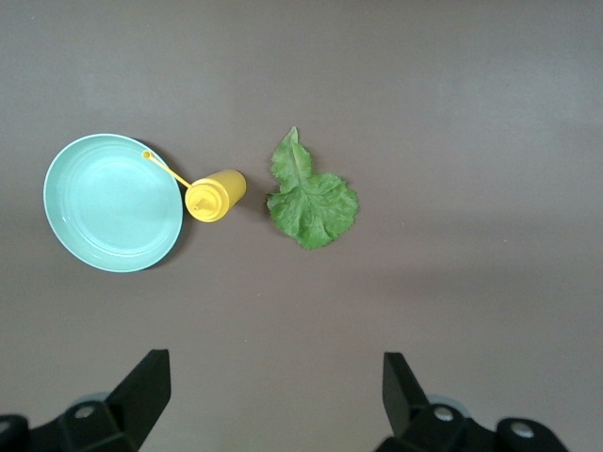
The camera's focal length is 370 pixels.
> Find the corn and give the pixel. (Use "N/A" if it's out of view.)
N/A
